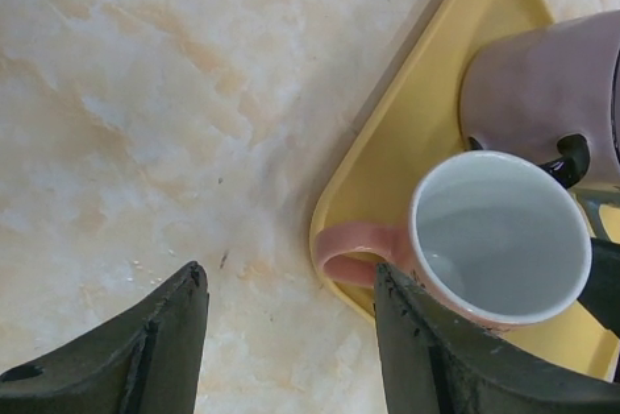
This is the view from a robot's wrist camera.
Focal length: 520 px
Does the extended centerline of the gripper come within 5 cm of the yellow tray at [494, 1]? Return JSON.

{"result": false}

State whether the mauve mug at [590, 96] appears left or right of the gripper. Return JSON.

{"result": "right"}

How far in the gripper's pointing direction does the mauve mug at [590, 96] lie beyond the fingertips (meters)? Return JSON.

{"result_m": 0.101}

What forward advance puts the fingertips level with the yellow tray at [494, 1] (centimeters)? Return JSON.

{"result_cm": 20.5}

